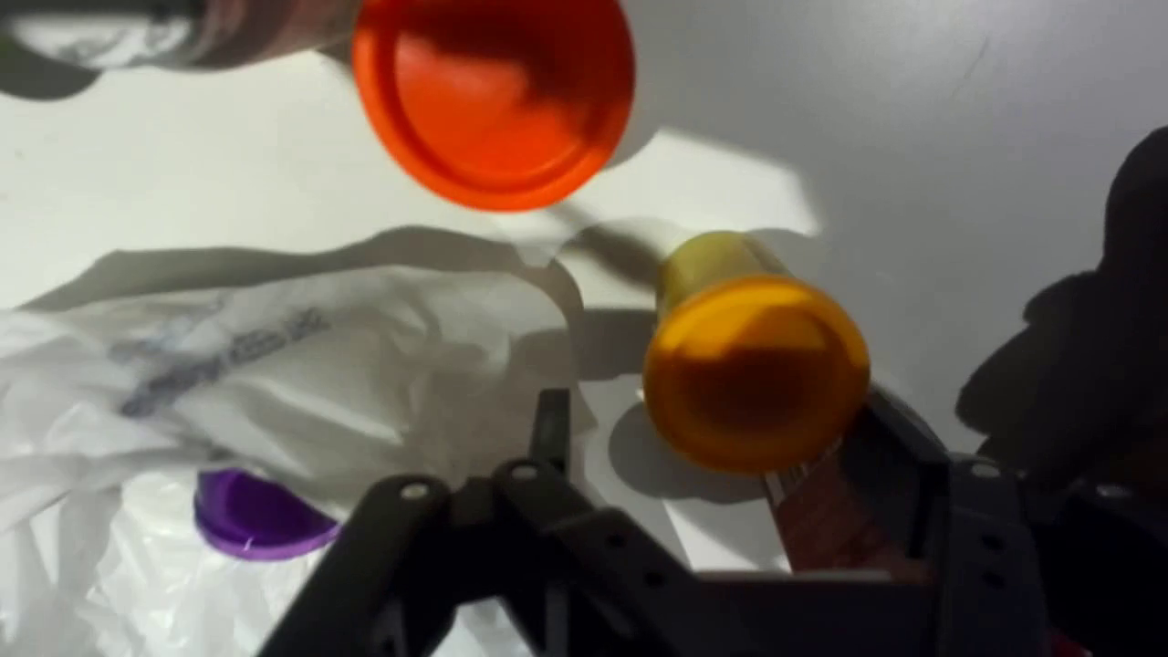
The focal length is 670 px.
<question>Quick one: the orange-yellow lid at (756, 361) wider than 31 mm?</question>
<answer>Yes</answer>
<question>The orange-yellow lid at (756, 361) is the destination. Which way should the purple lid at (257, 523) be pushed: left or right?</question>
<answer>Right</answer>
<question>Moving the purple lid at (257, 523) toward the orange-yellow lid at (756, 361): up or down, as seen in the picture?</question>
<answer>Up</answer>
